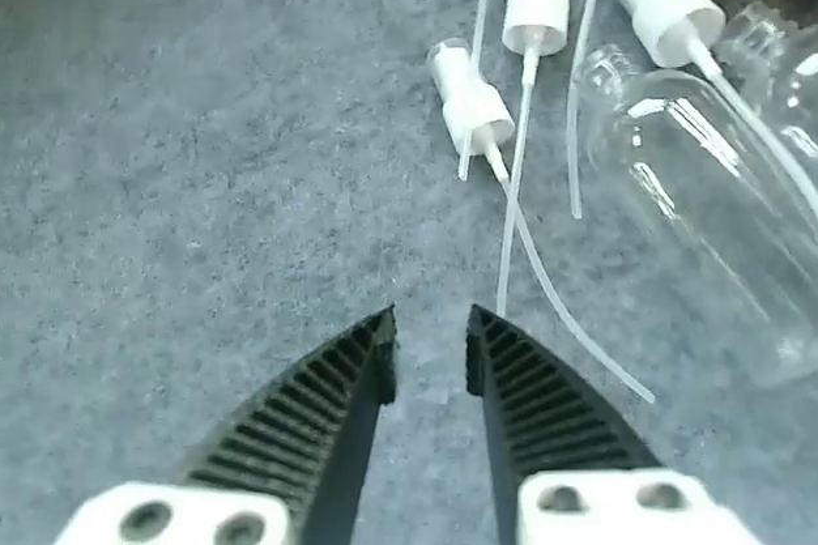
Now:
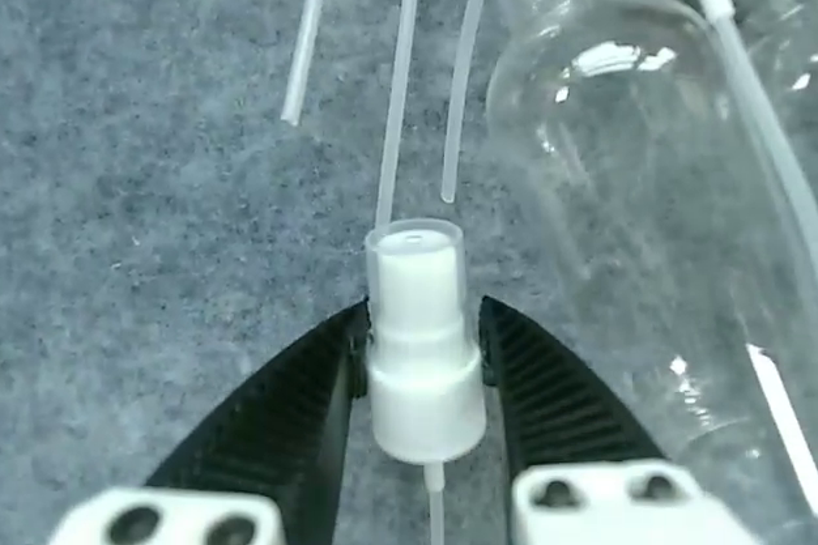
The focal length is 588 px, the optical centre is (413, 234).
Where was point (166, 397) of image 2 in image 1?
[419, 380]
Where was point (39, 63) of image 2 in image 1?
[332, 192]
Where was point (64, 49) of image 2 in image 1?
[345, 181]
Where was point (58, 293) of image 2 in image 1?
[349, 323]
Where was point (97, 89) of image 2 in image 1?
[364, 199]
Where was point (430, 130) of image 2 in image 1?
[563, 182]
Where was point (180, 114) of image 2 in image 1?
[412, 203]
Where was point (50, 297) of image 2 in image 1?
[345, 326]
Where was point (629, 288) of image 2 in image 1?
[716, 256]
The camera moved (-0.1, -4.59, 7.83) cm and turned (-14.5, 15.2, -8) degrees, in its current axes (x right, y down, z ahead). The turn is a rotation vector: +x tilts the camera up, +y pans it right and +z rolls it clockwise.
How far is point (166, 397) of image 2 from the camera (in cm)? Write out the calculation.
Match in image 1: (419, 380)
Lens distortion: small
With the camera's turn undone = (419, 380) rotated by (14.5, -15.2, 8) degrees = (251, 219)
Shift in y = 219 − 397 = -178 px
Pixels from centre = 219 − 234 = -15 px
Depth = (focal length × move down − pixels from centre × move ahead) ÷ shift = (588 × (-4.59) − (-15) × 7.83) ÷ (-178) = (-2698.92 − (-117.45)) ÷ (-178) = -2581.47 ÷ (-178) = 14.5 cm
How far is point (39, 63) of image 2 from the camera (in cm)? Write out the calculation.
Match in image 1: (332, 192)
Lens distortion: small
With the camera's turn undone = (332, 192) rotated by (14.5, -15.2, 8) degrees = (172, 2)
Shift in x = 172 − 39 = 133 px
Pixels from centre = 172 − 413 = -241 px
Depth = (focal length × move right − pixels from centre × move ahead) ÷ shift = (588 × (-0.1) − (-241) × 7.83) ÷ 133 = (-58.8 − (-1887.03)) ÷ 133 = 1828.23 ÷ 133 = 13.7 cm
